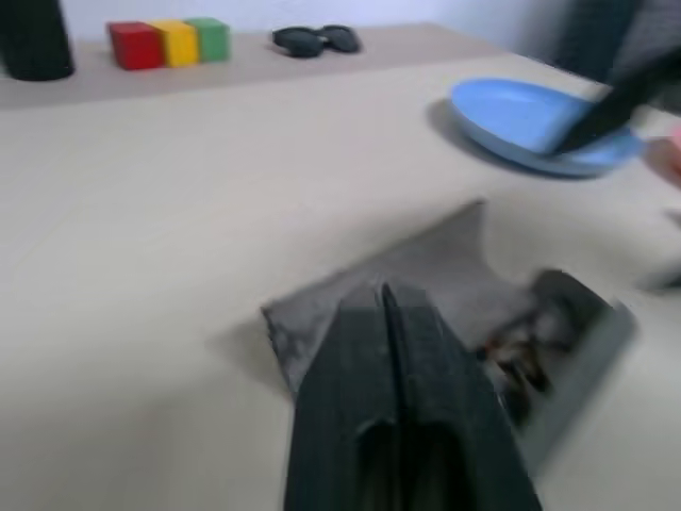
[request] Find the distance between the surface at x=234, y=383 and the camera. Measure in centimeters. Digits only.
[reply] 18.5
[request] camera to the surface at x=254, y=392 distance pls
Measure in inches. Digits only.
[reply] 7.2
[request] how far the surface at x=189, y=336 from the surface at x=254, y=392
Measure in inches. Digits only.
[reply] 1.8
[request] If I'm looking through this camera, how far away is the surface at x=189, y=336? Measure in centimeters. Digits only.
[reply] 20.1
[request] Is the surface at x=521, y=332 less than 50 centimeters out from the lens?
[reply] Yes.
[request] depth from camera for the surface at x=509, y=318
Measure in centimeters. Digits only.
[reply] 21.8
